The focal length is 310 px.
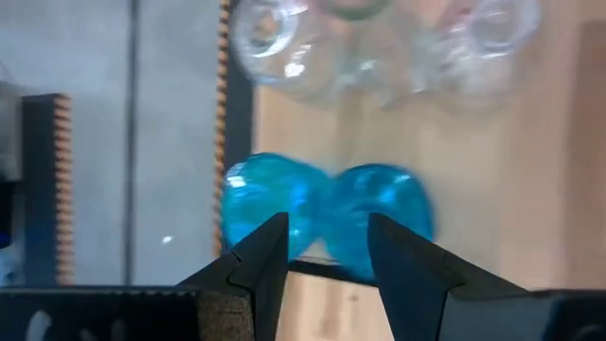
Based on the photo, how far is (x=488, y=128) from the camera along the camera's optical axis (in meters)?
0.21

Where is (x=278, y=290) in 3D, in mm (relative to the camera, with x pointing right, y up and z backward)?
(-8, -34, -88)

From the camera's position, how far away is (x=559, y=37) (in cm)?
31.3

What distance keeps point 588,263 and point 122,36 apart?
6.848 feet

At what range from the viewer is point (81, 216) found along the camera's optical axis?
6.006 ft

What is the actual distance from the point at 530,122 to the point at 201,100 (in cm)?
142.6

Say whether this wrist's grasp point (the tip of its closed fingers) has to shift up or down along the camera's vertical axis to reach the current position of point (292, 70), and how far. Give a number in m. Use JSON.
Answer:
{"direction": "up", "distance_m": 0.087}

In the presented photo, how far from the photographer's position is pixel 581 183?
310mm

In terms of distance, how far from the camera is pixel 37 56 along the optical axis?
1.95 metres

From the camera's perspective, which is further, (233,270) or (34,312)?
(233,270)

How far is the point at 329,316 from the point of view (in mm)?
413

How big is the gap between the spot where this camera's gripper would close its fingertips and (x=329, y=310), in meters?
0.35

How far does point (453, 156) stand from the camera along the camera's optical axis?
0.22 metres

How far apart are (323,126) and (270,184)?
95 millimetres

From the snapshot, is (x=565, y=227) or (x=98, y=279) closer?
(x=565, y=227)

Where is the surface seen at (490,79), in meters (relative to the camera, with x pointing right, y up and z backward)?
(0.128, 0.065, -0.211)

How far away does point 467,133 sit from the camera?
8.53 inches

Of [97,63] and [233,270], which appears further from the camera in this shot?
[97,63]

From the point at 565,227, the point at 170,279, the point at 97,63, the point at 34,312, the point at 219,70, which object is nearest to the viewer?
the point at 34,312

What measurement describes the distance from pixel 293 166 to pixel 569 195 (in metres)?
0.31

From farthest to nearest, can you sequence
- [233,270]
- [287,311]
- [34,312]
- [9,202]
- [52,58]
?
[9,202]
[52,58]
[287,311]
[233,270]
[34,312]

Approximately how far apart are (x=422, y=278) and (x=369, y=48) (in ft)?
0.69

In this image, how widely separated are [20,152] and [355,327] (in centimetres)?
253.3

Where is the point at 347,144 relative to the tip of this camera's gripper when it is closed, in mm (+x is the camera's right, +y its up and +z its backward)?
(24, 42, -138)

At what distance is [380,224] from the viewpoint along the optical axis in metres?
0.10

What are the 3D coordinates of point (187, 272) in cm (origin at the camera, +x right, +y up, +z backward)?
(-59.9, -50.2, -154.7)

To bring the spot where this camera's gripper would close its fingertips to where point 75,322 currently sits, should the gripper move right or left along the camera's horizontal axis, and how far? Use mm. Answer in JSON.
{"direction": "left", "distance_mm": 37}
